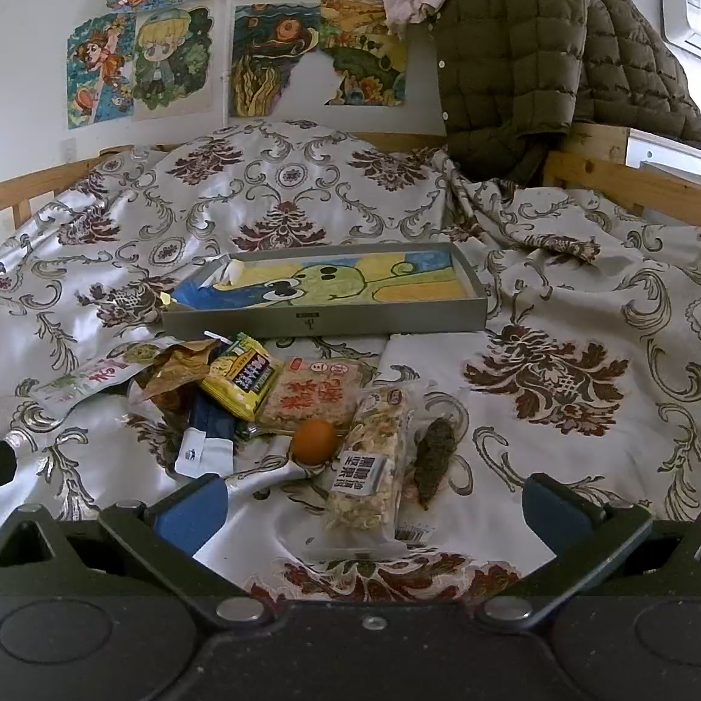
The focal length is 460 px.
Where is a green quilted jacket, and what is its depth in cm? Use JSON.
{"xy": [541, 63], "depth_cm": 71.2}
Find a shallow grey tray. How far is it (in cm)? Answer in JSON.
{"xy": [327, 319], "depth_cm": 45.9}
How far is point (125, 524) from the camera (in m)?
0.074
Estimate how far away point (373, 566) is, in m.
0.231
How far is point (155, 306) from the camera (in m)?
0.542
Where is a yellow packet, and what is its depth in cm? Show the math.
Pixel: (242, 377)
Endpoints: (218, 356), (266, 395)
Span in the image = sqrt((266 - 218)^2 + (395 - 356)^2) = 62 px
True span ≈ 5.2 cm
Depth = focal length * true span / span in the image = 460 * 5.2 / 62 = 38.6 cm
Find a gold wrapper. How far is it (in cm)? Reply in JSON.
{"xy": [174, 368], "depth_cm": 33.4}
